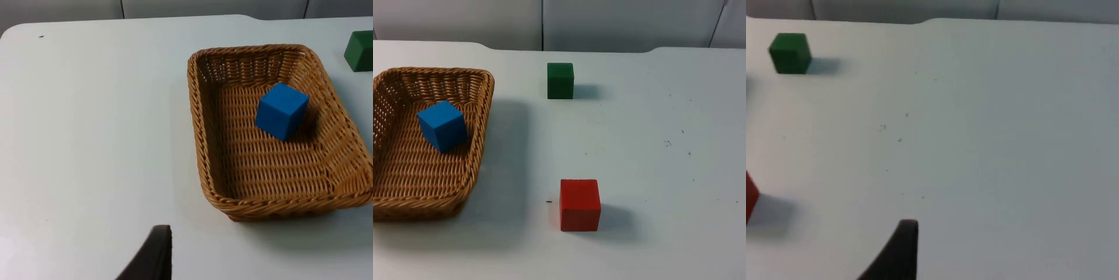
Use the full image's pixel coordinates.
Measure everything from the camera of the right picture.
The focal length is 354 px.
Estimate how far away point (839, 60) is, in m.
0.665
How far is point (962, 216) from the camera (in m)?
0.446
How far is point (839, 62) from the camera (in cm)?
66.1
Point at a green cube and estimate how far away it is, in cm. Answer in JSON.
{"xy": [789, 52], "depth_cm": 60.4}
